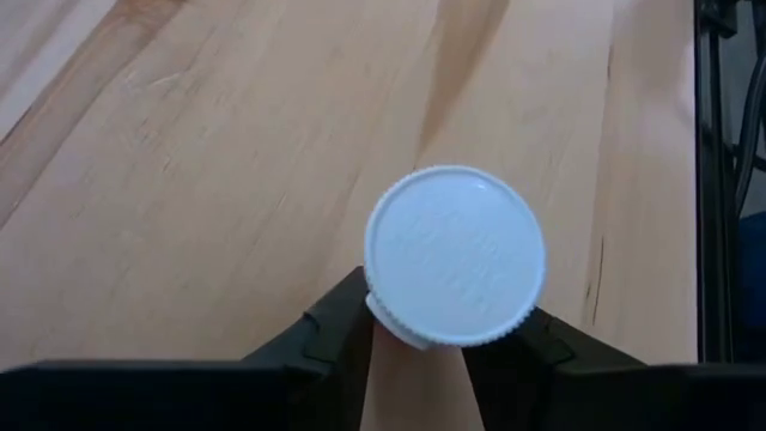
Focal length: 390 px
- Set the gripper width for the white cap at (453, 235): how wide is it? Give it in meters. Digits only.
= 0.030
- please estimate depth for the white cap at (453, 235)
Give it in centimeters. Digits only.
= 6.4
